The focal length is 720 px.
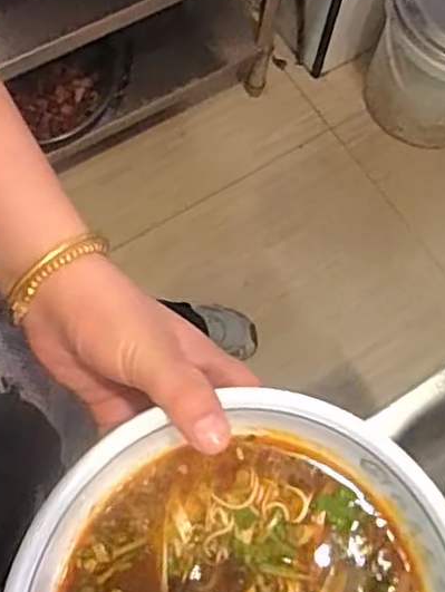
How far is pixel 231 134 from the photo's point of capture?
1517 mm

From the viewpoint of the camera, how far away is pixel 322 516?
0.345 metres

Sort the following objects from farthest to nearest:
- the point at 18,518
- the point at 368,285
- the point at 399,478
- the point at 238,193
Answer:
the point at 238,193 > the point at 368,285 > the point at 18,518 > the point at 399,478

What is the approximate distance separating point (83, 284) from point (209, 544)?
0.431 feet

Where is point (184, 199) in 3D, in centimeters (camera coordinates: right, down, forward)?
(-7.8, -20.4, 148.0)

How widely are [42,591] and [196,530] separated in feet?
0.230

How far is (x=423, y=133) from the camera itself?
1.412 meters

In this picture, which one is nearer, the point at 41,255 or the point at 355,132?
the point at 41,255

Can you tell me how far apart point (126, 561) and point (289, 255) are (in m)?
1.079

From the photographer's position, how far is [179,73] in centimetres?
126.1

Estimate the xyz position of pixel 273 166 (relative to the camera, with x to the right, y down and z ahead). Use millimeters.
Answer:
(108, -273, 1485)

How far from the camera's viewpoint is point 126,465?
0.339 metres

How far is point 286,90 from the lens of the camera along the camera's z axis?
4.955 ft

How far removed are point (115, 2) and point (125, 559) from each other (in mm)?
891

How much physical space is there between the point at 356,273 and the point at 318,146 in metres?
0.304

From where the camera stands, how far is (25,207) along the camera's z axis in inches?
13.61

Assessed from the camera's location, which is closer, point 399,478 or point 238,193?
point 399,478

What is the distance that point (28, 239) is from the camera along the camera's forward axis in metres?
0.345

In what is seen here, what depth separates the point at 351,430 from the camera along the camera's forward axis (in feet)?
1.057

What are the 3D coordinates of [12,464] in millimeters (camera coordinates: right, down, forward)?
(-121, 96, 433)

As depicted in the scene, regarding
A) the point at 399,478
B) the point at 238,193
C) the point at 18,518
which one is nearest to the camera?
the point at 399,478

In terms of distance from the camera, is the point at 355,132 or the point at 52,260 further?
the point at 355,132

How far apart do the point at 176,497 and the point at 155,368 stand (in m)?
0.069
